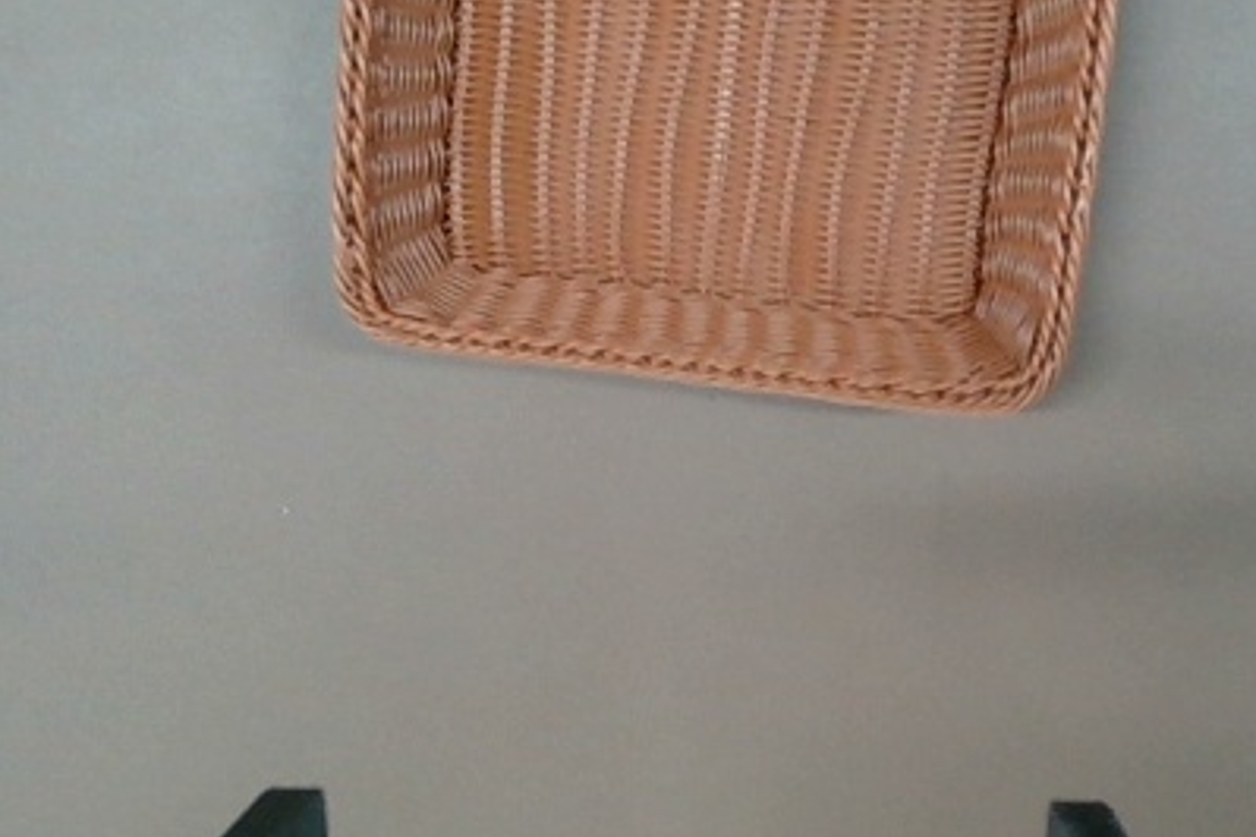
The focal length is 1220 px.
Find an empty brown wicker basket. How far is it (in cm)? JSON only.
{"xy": [379, 80], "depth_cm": 56.4}
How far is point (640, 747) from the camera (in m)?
0.669
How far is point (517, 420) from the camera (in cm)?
64.0
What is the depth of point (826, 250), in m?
0.618
